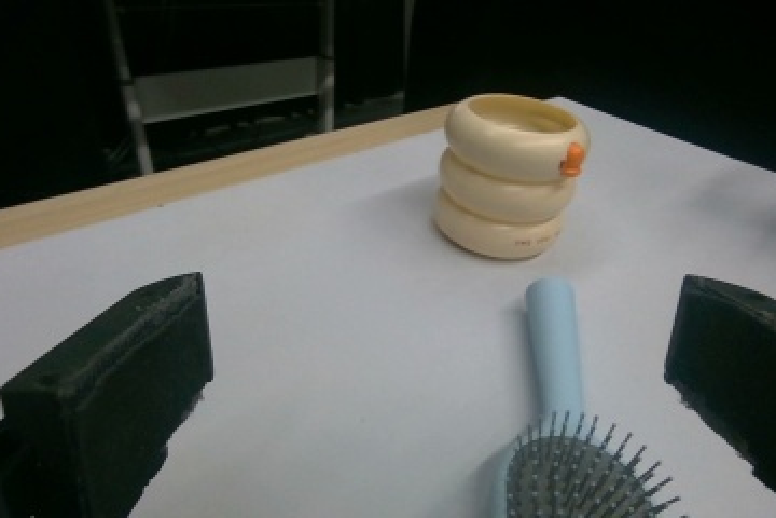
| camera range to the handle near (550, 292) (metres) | 0.29 |
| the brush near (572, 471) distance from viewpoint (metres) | 0.20 |
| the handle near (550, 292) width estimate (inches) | 1 |
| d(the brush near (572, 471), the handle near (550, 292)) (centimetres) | 12 |
